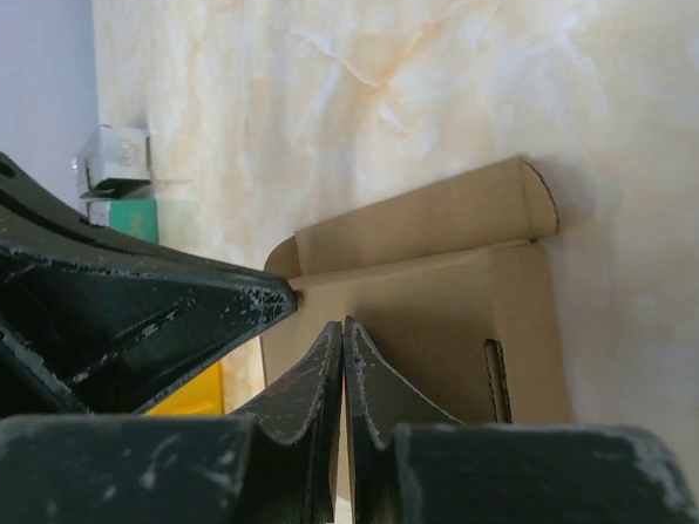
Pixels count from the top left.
closer one (the spot at pixel (446, 279), the spot at pixel (366, 156)): the spot at pixel (446, 279)
the spot at pixel (311, 337) to the spot at pixel (446, 279) straight line: 7 cm
the spot at pixel (678, 133) camera depth: 10 cm
3D distance between the spot at pixel (373, 215) and the spot at pixel (446, 76): 6 cm
the spot at pixel (373, 215) depth value: 18 cm
front-most of the spot at pixel (65, 137), the spot at pixel (446, 76): the spot at pixel (446, 76)
the spot at pixel (311, 337) depth from viewpoint: 18 cm
